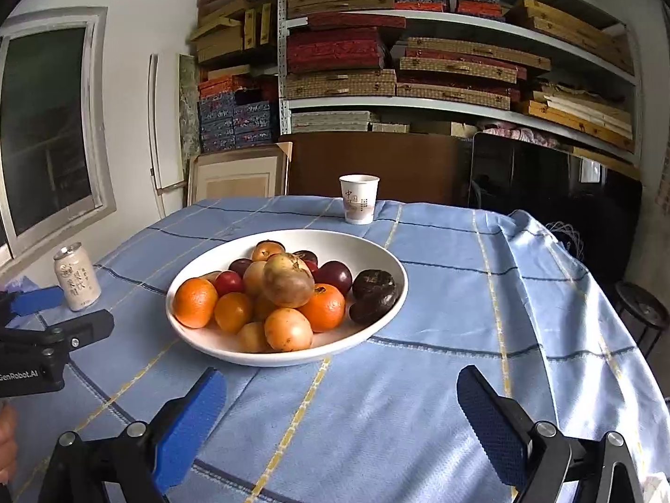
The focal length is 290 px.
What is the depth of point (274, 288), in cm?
21.6
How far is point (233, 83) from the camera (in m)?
1.30
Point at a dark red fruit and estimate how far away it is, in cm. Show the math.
Location: (334, 274)
Opposite edges: (319, 268), (351, 283)
Span in pixels = √((351 - 319)² + (283 - 268)²) = 35 px
Actual span ≈ 3.7 cm
Distance from the camera = focal length · actual span / span in pixels = 290 · 3.7 / 35 = 30.7 cm
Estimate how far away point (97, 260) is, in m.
1.02
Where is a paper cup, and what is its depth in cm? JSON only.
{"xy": [357, 187], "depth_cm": 49.1}
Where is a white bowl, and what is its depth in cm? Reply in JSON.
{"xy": [359, 255], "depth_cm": 37.1}
